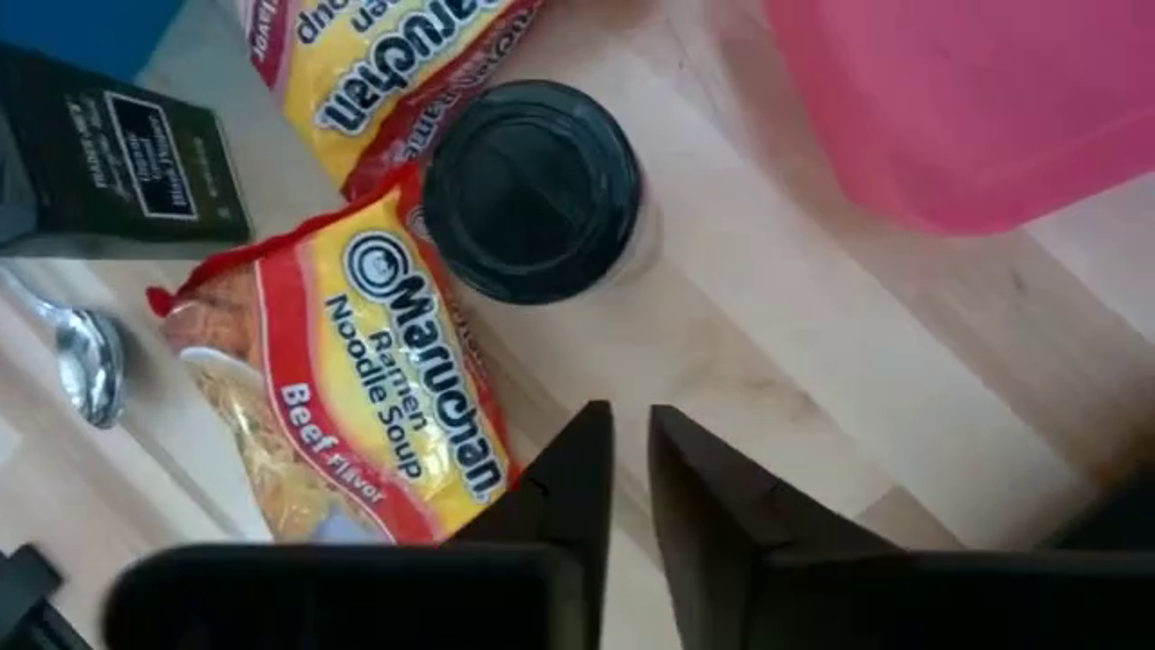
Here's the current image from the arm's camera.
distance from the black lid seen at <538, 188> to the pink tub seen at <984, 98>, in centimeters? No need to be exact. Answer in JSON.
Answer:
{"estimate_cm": 17}
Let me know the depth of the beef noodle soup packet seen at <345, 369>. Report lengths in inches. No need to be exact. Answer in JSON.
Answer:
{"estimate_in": 8}
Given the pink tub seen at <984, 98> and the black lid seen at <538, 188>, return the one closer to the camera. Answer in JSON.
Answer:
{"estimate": "black lid"}
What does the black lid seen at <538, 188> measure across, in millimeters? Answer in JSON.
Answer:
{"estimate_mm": 42}
